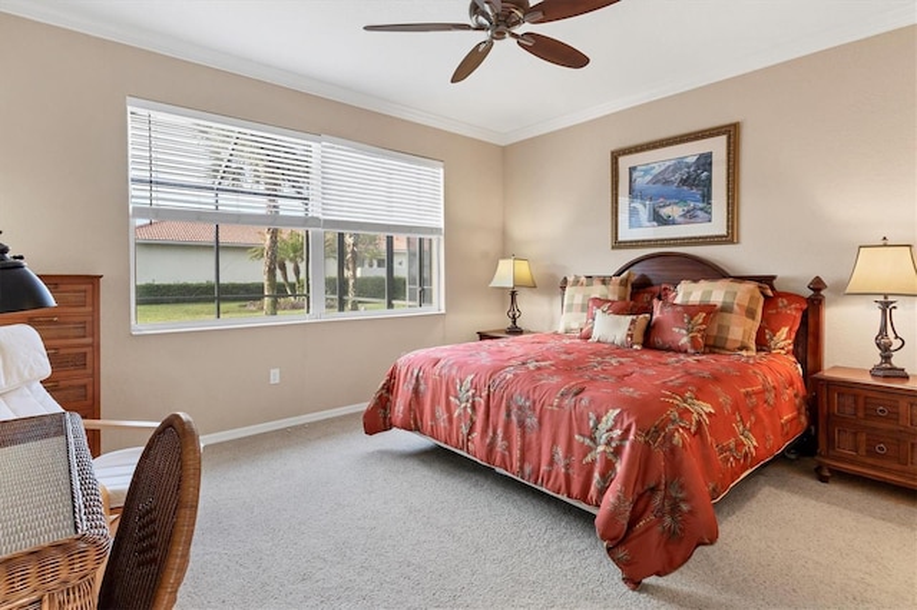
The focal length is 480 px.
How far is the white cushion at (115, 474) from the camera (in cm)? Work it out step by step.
Edge pixels: (135, 447), (112, 509)
Physical size ≈ 27.1 cm
Size in the image = √((135 - 112)² + (509 - 447)²) = 66 px
Depth = focal length · physical size / size in the image = 480 · 27.1 / 66 = 197.1 cm
